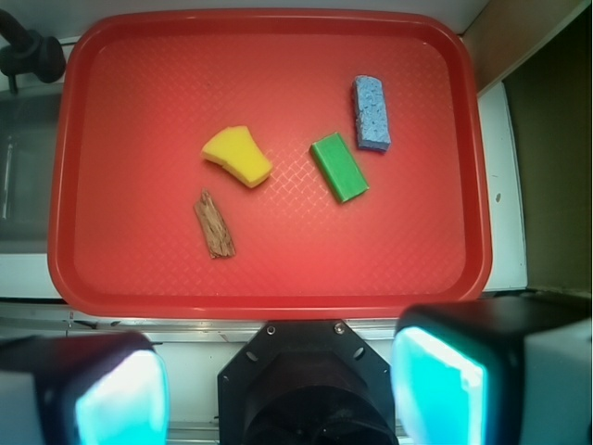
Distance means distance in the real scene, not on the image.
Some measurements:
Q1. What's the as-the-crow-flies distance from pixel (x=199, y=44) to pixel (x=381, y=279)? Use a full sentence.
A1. The vector from pixel (x=199, y=44) to pixel (x=381, y=279) has a length of 29.2 cm.

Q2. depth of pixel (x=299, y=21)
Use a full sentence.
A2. The estimated depth of pixel (x=299, y=21) from the camera is 29.6 cm.

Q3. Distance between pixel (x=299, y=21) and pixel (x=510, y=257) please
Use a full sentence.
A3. The 3D distance between pixel (x=299, y=21) and pixel (x=510, y=257) comes to 31.9 cm.

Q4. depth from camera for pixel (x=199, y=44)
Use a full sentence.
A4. The distance from the camera to pixel (x=199, y=44) is 29.9 cm.

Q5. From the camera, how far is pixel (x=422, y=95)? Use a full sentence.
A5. Pixel (x=422, y=95) appears at a camera distance of 30.0 cm.

